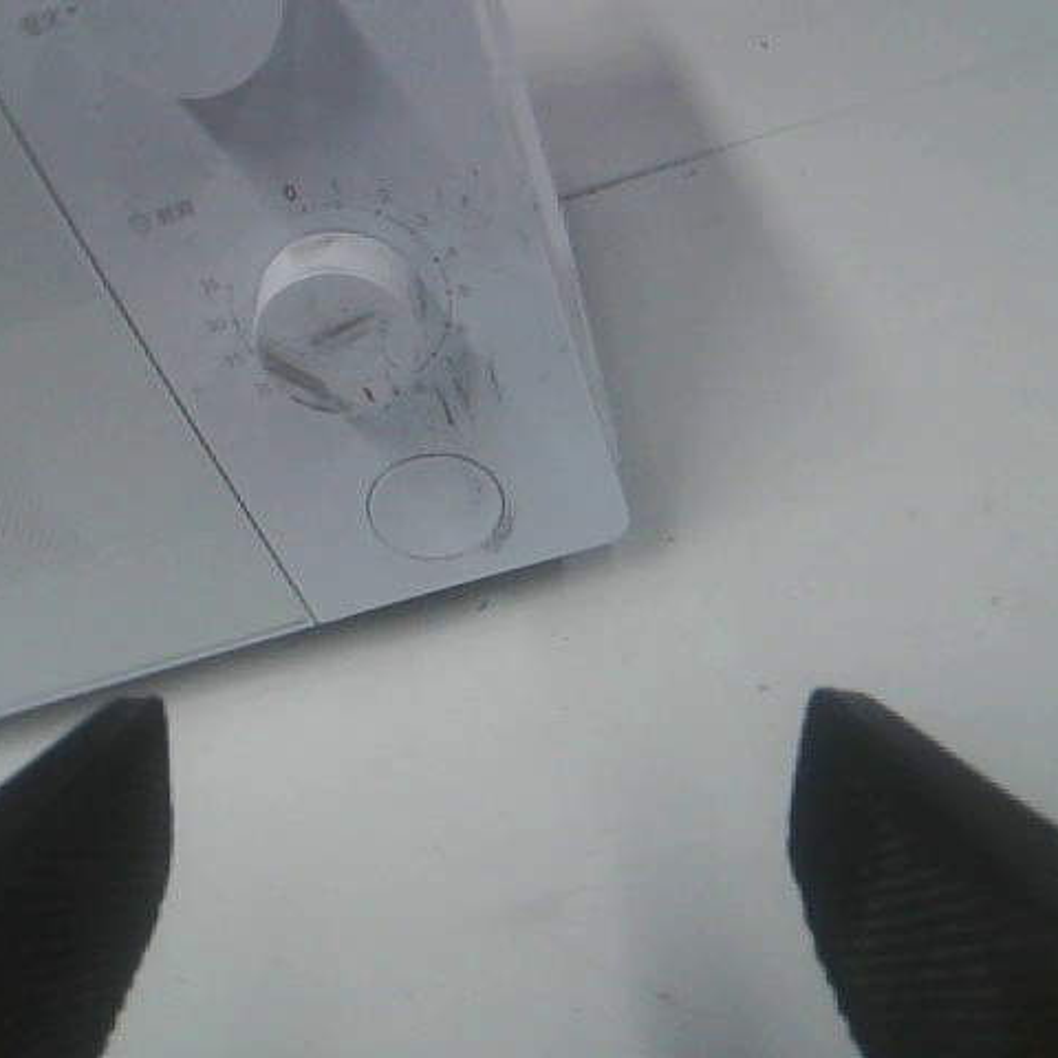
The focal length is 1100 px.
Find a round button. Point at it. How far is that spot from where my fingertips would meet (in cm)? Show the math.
Where the fingertips would meet: pixel (481, 771), depth ≈ 12.0 cm
Round button: pixel (439, 503), depth ≈ 28.4 cm
Ahead = object depth − fingertip depth = 28.4 − 12.0 = 16.4 cm
Right of the fingertips ≈ -1.1 cm
Down from the fingertips ≈ -2.7 cm
Distance = √(ahead² + right² + down²) = √(16.4² + (-1.1)² + (-2.7)²) = 16.7 cm
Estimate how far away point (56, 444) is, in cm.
26.8
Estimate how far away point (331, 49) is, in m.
0.213
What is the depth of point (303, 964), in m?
0.254
